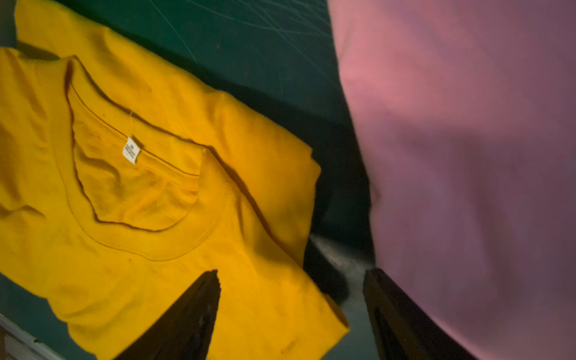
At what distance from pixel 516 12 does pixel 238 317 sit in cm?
19.9

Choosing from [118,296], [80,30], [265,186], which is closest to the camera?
[265,186]

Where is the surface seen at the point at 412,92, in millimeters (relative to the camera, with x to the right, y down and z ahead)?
(59, -36, 95)

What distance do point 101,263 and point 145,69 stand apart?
145 mm

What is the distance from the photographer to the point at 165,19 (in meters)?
0.134

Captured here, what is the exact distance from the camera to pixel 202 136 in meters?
0.121

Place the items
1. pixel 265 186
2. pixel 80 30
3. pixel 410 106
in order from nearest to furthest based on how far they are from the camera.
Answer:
pixel 410 106 → pixel 265 186 → pixel 80 30

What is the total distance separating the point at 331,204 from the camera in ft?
0.396

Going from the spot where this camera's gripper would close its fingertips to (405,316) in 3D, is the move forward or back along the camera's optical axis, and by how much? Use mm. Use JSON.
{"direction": "back", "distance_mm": 33}

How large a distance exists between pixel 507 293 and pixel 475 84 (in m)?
0.095

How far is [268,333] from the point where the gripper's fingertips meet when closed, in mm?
50

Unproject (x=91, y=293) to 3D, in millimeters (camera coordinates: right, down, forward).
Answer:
(-165, 94, 170)

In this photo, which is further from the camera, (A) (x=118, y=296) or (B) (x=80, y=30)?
(A) (x=118, y=296)

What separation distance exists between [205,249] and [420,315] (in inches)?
4.47

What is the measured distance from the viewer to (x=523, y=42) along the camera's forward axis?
0.276 feet

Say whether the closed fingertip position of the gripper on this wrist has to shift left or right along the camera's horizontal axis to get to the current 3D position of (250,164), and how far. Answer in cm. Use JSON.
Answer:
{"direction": "left", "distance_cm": 2.6}

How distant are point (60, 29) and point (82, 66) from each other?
0.105ft

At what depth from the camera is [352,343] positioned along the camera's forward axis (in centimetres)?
12.7

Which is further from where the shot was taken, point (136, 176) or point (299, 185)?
point (136, 176)

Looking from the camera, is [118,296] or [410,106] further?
[118,296]

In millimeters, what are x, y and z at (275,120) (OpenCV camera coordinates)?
(-7, -31, 123)

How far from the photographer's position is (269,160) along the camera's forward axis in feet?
0.373

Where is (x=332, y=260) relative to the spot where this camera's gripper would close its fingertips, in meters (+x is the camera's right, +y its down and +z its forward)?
(0.023, -0.002, 0.030)

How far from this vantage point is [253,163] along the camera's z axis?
11.5cm

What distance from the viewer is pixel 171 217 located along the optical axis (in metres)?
0.134

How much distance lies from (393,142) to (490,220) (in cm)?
5.8

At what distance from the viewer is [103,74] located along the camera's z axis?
0.451 feet
